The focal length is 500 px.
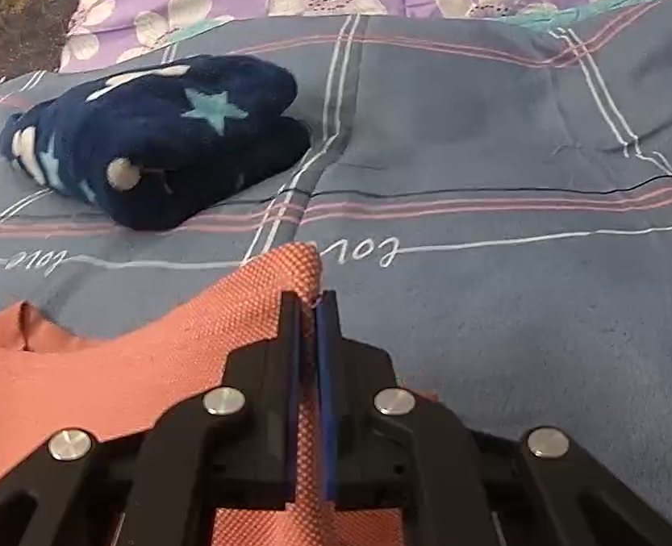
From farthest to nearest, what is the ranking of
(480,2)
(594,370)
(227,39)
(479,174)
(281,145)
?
(480,2) > (227,39) > (281,145) > (479,174) > (594,370)

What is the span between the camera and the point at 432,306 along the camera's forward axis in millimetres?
256

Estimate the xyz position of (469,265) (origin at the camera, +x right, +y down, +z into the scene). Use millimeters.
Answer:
(74, -3, 272)

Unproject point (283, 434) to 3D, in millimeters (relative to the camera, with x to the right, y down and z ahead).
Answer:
(-8, 27, 80)

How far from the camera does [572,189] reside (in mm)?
331

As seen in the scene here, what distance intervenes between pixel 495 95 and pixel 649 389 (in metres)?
0.412

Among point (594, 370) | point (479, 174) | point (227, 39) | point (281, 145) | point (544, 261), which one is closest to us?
point (594, 370)

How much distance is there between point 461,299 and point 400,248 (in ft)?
0.178

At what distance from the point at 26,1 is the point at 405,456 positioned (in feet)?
4.285

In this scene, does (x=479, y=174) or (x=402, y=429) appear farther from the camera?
(x=479, y=174)

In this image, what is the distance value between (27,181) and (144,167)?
304mm

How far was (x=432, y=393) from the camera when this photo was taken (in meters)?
0.209

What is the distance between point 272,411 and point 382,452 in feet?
0.067

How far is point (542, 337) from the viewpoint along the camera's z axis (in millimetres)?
226

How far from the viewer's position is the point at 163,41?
0.839 m

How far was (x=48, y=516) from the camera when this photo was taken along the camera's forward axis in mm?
54

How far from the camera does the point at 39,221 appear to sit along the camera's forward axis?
40.4 centimetres

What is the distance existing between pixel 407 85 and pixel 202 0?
55.9cm

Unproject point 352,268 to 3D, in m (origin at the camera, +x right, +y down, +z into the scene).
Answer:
(0.010, -0.002, 0.285)

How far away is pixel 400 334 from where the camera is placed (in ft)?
0.812

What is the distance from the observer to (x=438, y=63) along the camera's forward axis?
52.8cm
